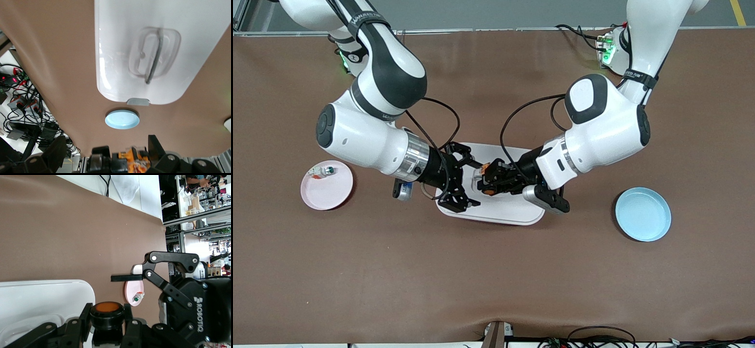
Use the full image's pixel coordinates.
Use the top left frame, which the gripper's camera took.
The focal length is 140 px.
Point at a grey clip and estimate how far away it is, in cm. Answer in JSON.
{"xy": [138, 102], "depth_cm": 40.3}
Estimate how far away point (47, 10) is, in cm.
37.1
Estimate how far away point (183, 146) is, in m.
1.043
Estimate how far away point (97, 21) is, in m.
0.247
